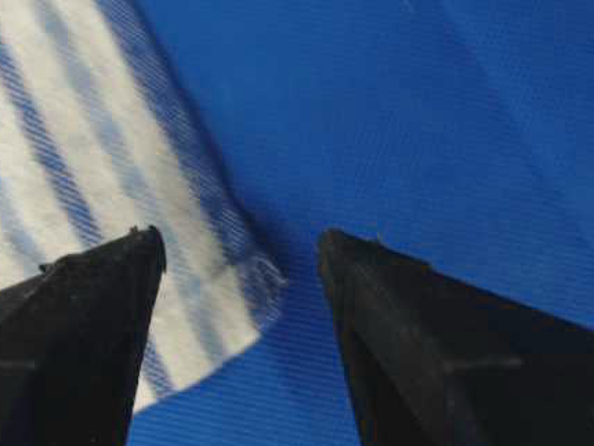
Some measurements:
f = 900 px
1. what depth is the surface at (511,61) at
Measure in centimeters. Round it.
20
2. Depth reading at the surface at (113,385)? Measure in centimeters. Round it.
13
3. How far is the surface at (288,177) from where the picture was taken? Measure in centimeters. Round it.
19
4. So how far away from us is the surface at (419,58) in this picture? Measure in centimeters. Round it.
20
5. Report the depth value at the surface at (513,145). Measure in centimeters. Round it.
20
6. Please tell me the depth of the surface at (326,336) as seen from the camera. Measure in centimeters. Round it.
19
